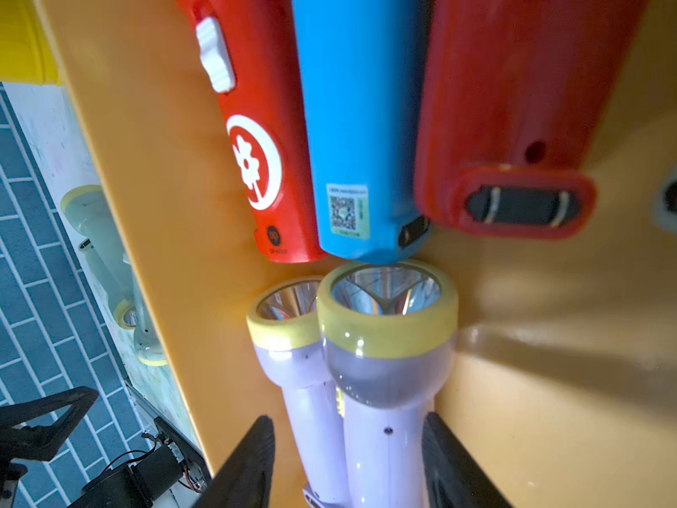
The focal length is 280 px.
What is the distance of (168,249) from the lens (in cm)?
11.4

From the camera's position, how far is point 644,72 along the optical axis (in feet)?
0.210

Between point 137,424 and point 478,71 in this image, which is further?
point 137,424

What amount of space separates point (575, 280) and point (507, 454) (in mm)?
73

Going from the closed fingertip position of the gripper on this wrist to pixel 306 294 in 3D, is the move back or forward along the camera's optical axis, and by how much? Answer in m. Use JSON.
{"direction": "forward", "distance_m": 0.043}

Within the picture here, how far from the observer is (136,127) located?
0.342ft

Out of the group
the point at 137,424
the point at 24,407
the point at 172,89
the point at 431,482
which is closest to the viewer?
the point at 431,482

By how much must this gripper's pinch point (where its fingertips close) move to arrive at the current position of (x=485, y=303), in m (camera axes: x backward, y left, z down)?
(-0.007, -0.051, -0.037)

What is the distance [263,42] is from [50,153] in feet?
1.883

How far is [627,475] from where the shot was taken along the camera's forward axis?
3.43 inches

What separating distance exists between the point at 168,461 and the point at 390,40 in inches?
24.22

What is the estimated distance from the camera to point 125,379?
0.709 m

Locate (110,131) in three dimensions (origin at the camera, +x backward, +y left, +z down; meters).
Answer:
(-0.100, 0.078, -0.039)

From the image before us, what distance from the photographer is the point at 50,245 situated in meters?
0.611

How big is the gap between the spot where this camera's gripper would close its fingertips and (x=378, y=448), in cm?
1.5

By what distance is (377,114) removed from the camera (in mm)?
75

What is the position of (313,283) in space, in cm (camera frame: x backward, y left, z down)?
(-13.6, 1.2, 1.4)

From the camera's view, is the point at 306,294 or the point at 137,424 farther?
the point at 137,424

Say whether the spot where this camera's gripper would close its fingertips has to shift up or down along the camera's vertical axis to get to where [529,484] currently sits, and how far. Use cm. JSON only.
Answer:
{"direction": "down", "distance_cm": 3.1}

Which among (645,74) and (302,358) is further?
(302,358)

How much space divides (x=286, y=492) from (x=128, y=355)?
0.596m

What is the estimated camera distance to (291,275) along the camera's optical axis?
146 millimetres

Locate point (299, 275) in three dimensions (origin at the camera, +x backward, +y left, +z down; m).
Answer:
(-0.147, 0.020, 0.011)

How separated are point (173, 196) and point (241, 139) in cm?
3.6

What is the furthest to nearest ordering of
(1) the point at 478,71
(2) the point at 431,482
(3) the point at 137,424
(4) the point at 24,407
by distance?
(3) the point at 137,424 > (4) the point at 24,407 > (2) the point at 431,482 > (1) the point at 478,71

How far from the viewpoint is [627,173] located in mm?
70

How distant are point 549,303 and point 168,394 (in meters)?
0.544
